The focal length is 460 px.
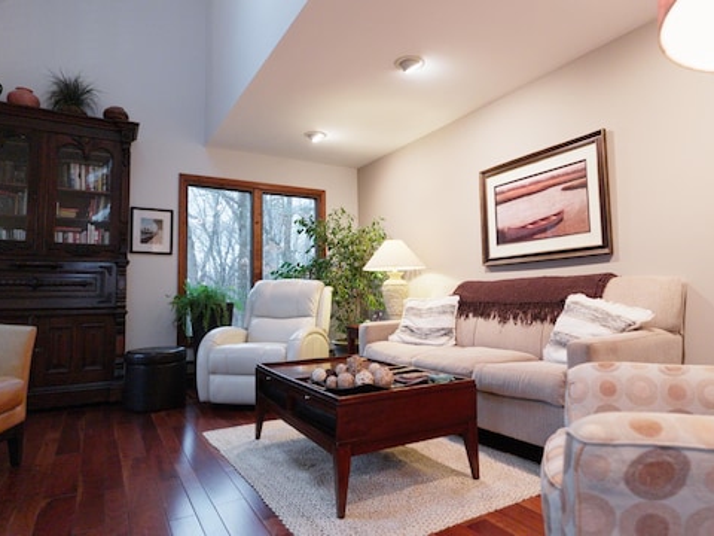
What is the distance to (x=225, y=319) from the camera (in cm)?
424

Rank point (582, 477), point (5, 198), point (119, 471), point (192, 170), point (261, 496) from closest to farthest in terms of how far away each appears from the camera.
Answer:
point (582, 477) < point (261, 496) < point (119, 471) < point (5, 198) < point (192, 170)

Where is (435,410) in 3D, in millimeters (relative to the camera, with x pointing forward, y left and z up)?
(1921, -330, -594)

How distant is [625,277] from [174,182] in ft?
12.8

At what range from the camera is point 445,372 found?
8.17ft

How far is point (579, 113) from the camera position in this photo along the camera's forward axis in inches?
113

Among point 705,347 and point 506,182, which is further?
point 506,182

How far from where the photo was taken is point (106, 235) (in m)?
3.95

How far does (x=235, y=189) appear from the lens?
4.84m

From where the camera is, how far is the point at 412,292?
14.5 ft

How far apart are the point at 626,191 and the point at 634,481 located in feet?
7.71

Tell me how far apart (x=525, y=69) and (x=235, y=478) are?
2.96m

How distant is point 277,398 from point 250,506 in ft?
2.05

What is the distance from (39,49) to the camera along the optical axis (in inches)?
163

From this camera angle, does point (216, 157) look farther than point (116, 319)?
Yes

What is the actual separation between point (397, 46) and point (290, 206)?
103 inches

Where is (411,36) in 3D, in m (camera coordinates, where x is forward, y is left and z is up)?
(2.65, -0.32, 1.33)

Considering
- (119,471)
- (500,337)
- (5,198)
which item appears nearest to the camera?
(119,471)

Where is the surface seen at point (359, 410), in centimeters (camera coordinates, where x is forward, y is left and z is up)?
(178, -1, -54)

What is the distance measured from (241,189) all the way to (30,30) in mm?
2075

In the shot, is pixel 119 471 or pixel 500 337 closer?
pixel 119 471

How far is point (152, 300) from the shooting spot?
437 cm

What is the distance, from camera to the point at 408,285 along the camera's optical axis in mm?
4376
